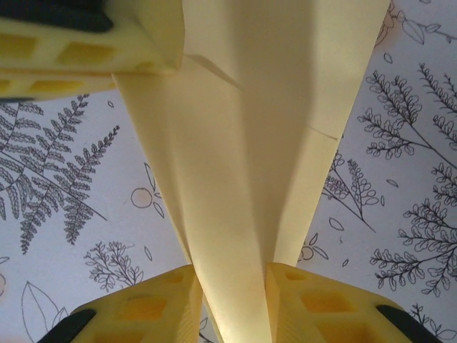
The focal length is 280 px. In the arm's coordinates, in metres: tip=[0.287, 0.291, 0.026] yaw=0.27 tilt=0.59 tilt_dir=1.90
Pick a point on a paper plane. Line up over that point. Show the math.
Paper plane: at (243, 143)
Going straight down, the gripper lands at: (234, 271)
Gap right in the picture ≈ 0.004 m
Gap up in the picture ≈ 0.048 m
Picture right, in the arm's axes = (cos(yaw), sin(yaw)) = (cos(0.27), sin(0.27)) = (0.964, 0.267)
Picture up, in the arm's axes = (-sin(yaw), cos(yaw)) = (-0.267, 0.964)
Move = gap right × picture right + gap up × picture up = 0.004 × (0.964, 0.267) + 0.048 × (-0.267, 0.964) = (-0.009, 0.047) m
New position = tip + move = (0.287, 0.291) + (-0.009, 0.047) = (0.278, 0.338) m
Length of the move = √((-0.009)² + 0.047²) = 0.048 m
Lined up before the move (within 0.02 m)? 0.048 ≥ 0.02, so no
